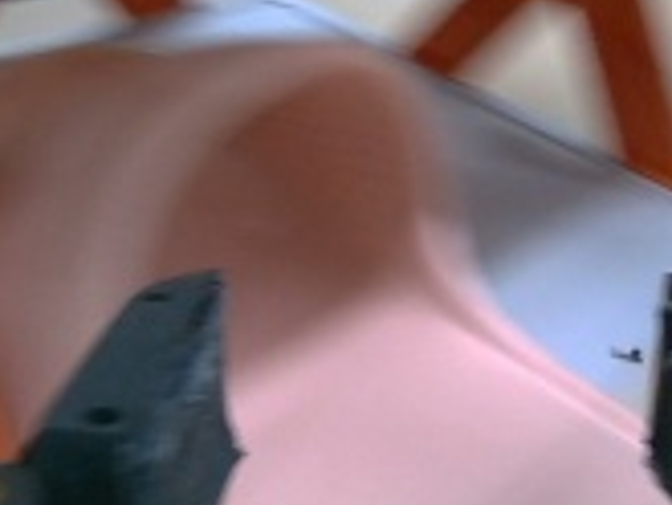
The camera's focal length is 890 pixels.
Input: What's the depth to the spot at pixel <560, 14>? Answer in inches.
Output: 17.8 in
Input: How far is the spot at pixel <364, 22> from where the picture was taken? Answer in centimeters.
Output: 42.5 cm
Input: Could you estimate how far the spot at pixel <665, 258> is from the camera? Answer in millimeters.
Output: 262 mm
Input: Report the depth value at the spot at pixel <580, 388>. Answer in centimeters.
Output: 21.0 cm
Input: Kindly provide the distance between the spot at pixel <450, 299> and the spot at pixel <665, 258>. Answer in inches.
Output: 3.3 in
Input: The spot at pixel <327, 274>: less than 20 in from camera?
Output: yep
